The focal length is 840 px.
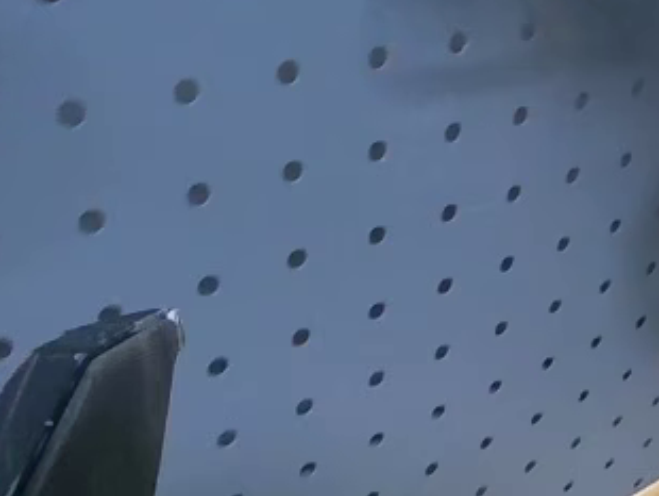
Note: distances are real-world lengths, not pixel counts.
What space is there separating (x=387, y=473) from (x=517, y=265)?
0.081 meters

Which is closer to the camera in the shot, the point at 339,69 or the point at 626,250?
the point at 339,69

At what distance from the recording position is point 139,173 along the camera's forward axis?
18.7cm

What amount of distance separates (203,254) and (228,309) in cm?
1.8

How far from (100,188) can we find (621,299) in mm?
197

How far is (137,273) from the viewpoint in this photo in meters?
0.197

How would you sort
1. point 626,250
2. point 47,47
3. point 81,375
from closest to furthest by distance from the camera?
1. point 81,375
2. point 47,47
3. point 626,250

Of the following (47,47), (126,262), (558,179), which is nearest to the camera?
(47,47)

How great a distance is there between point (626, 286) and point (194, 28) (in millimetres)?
190

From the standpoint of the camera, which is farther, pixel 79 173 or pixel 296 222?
pixel 296 222

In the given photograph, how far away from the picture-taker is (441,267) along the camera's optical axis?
24.7 cm

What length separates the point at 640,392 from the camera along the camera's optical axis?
336 millimetres

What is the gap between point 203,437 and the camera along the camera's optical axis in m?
0.229

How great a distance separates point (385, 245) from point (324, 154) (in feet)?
0.119

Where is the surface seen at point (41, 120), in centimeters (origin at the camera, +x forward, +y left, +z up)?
(17.1, 5.7, 2.5)

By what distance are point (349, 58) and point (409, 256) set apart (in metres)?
0.062

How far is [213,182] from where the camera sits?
0.197 m

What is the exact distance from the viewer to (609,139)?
0.261 meters

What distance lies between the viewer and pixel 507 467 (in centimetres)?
31.0

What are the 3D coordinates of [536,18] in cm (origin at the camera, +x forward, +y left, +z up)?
(22.6, -5.6, 6.2)

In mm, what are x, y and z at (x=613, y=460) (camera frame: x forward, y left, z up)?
(349, -121, -91)

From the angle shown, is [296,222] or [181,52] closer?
[181,52]

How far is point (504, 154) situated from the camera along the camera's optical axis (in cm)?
24.1
